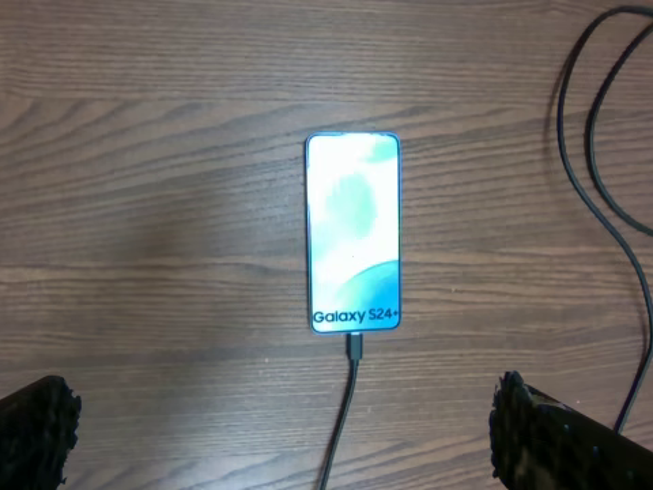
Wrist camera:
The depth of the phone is 346 mm.
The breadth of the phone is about 74 mm.
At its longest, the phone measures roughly 157 mm.
